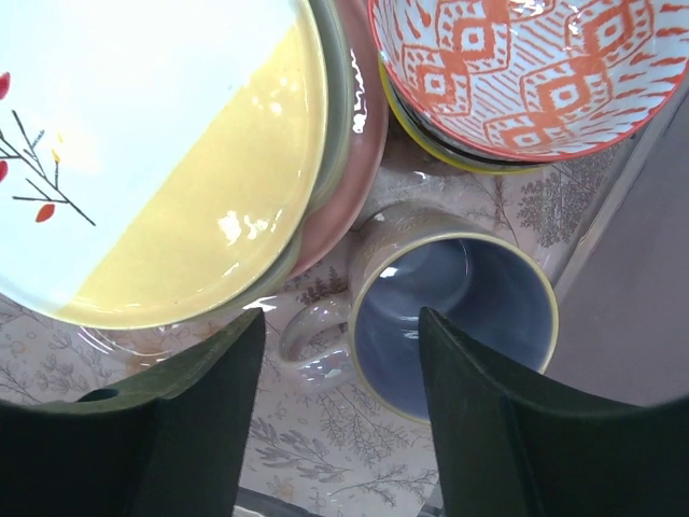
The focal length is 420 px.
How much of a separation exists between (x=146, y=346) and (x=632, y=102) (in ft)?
1.01

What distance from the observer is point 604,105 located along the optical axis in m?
0.17

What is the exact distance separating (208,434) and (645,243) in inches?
12.36

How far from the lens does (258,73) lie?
181 millimetres

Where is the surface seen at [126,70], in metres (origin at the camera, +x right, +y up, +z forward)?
(-0.097, 0.085, 0.185)

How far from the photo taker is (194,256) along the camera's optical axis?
0.20 meters

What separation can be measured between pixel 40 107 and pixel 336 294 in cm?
17.7

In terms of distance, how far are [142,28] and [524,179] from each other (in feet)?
0.76

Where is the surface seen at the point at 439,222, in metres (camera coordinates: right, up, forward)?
(0.042, 0.018, 0.188)

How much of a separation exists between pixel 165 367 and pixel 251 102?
0.13 metres

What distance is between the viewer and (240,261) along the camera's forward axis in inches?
7.76

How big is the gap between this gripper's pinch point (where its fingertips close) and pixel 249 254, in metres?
0.07

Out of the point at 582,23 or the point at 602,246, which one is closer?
the point at 582,23

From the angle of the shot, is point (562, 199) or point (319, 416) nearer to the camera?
point (562, 199)

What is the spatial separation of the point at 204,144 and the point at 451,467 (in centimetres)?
16.2

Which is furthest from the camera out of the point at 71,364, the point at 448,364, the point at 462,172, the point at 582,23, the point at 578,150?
the point at 71,364

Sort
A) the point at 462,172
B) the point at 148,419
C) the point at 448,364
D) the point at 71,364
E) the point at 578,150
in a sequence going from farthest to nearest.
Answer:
the point at 71,364 → the point at 462,172 → the point at 578,150 → the point at 448,364 → the point at 148,419

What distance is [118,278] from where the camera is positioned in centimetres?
20.6

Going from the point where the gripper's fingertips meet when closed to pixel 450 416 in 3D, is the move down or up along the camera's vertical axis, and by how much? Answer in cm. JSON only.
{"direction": "down", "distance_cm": 1.8}

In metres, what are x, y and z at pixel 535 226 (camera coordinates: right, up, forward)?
(0.129, 0.025, 0.285)

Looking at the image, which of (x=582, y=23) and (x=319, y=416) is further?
(x=319, y=416)

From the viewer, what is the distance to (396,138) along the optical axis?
27.2 centimetres

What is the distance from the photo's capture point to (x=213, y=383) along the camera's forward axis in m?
0.09

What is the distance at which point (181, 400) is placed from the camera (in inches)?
2.90

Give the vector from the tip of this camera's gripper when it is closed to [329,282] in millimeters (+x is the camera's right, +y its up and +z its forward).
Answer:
(-9, 6, 141)

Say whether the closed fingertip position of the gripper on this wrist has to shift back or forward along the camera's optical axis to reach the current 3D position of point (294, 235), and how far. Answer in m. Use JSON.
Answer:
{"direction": "forward", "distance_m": 0.047}

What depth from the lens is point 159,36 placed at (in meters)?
0.18
